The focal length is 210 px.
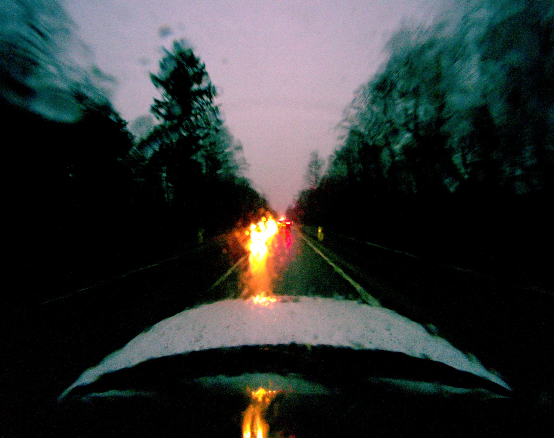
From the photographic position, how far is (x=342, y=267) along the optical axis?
668cm

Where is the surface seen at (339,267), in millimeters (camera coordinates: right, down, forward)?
(1871, 1552, 6639)

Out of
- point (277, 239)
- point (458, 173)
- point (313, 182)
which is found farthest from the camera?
point (313, 182)

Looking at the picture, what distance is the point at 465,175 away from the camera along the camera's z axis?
36.5 feet

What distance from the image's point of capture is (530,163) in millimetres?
9399

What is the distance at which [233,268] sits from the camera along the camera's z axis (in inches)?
260

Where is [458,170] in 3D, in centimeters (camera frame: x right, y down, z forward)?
(1031, -271, 1202)

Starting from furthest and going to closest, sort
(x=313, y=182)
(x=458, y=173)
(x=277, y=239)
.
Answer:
(x=313, y=182), (x=277, y=239), (x=458, y=173)

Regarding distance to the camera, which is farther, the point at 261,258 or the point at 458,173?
the point at 458,173

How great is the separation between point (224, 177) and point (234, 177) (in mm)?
1573

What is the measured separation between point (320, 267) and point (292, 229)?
18530 millimetres

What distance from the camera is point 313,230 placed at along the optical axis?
1542 centimetres

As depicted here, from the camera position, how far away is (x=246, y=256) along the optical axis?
27.8ft

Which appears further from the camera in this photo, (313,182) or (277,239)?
(313,182)

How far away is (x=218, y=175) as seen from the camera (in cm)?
3316

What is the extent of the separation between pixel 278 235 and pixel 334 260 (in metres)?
17.8

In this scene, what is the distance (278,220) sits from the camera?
25.2m

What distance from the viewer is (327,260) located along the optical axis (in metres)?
7.92

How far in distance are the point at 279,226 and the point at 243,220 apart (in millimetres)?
38125

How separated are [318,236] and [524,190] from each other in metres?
10.2

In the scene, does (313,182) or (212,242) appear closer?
(212,242)

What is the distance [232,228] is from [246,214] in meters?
20.5

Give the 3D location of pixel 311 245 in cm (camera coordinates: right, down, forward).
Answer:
(179, 164, 1231)
